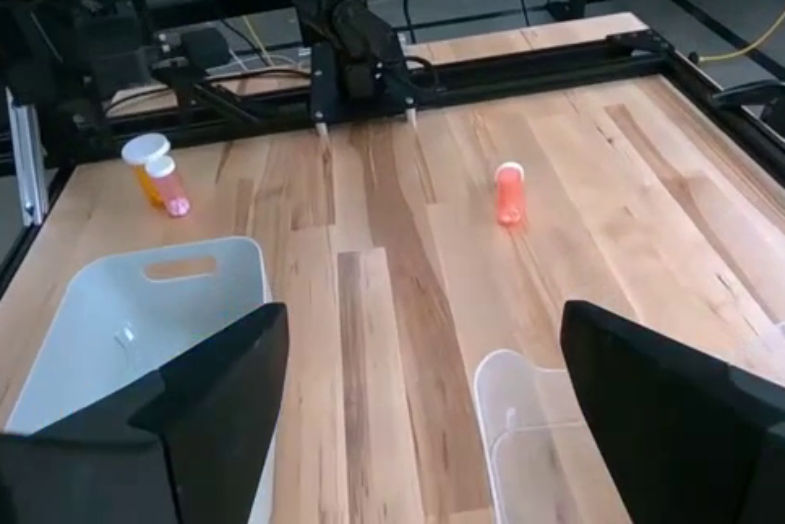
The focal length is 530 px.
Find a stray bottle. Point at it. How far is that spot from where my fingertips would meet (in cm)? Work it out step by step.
Where the fingertips would meet: pixel (435, 319), depth ~ 10.9 cm
Stray bottle: pixel (161, 167), depth ~ 50.3 cm
Forward = object depth - fingertip depth = 50.3 - 10.9 = 39.4 cm
Right of the fingertips ~ -22.4 cm
Down from the fingertips ~ -7.8 cm
Straight-line distance = sqrt(forward**2 + right**2 + down**2) = sqrt(39.4**2 + (-22.4)**2 + (-7.8)**2) = 46.0 cm
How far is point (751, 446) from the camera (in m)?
0.06
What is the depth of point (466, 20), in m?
2.91
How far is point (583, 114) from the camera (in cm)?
58.9
